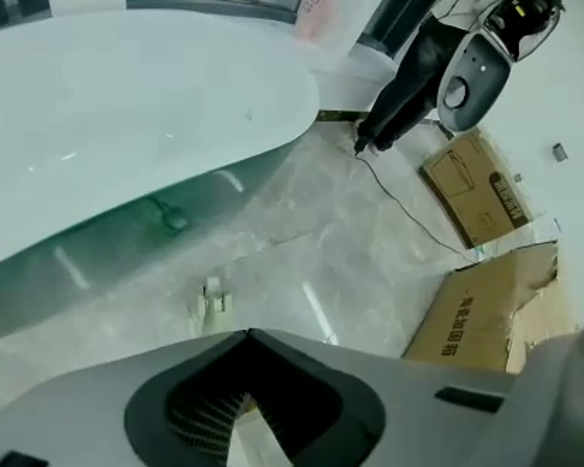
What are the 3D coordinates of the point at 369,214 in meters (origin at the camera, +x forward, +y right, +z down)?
(1.095, 0.401, -0.096)

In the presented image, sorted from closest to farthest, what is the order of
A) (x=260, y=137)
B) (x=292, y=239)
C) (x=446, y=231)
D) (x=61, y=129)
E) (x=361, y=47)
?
(x=260, y=137)
(x=61, y=129)
(x=292, y=239)
(x=361, y=47)
(x=446, y=231)

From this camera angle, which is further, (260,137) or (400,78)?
(400,78)

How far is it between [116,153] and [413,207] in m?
1.546

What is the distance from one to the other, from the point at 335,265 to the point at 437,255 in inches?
32.64

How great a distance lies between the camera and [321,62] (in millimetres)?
807

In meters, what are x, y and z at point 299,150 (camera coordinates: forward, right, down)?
(1.041, 0.044, -0.415)

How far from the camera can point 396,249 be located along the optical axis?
3.599 ft

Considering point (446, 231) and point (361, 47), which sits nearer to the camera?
point (361, 47)

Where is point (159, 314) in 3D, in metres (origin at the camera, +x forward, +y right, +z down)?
(0.546, -0.392, 0.254)

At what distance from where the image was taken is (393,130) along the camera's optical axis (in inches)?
47.37

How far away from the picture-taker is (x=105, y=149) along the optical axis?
0.475 m

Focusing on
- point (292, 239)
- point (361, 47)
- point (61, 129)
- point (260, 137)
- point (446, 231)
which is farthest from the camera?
point (446, 231)

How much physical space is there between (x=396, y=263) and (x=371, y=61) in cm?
110.3

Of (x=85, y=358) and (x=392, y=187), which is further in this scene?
(x=392, y=187)

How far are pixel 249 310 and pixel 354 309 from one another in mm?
439

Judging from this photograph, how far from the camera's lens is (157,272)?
0.586 metres

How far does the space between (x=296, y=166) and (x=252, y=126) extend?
0.483 metres

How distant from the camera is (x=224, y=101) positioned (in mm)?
533

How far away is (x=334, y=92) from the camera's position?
1.022 meters

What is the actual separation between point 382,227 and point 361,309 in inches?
17.74

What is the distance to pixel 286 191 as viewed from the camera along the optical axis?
0.913 m

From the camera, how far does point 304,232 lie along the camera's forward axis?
2.888 ft
